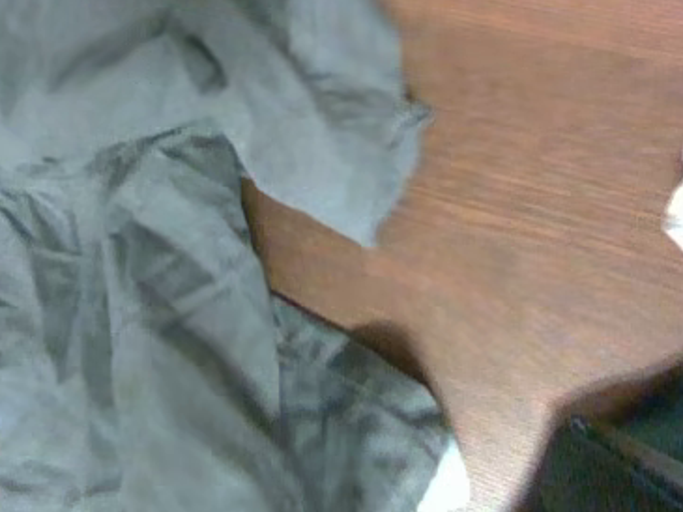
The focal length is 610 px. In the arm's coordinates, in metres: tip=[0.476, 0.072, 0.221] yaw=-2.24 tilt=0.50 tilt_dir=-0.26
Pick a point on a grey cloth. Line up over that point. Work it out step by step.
Grey cloth: at (32, 56)
Going straight down, the gripper lands at: (362, 301)
Gap right in the picture ≈ -0.176 m
Gap up in the picture ≈ 0.130 m
Picture right, in the arm's axes = (cos(yaw), sin(yaw)) = (cos(-2.24), sin(-2.24)) = (-0.620, -0.784)
Picture up, in the arm's axes = (-sin(yaw), cos(yaw)) = (0.784, -0.620)
Move = gap right × picture right + gap up × picture up = -0.176 × (-0.620, -0.784) + 0.130 × (0.784, -0.620) = (0.211, 0.057) m
New position = tip + move = (0.476, 0.072) + (0.211, 0.057) = (0.687, 0.129) m
Length of the move = √(0.211² + 0.057²) = 0.219 m
Lined up already (within 0.02 m)? 0.219 ≥ 0.02, so no
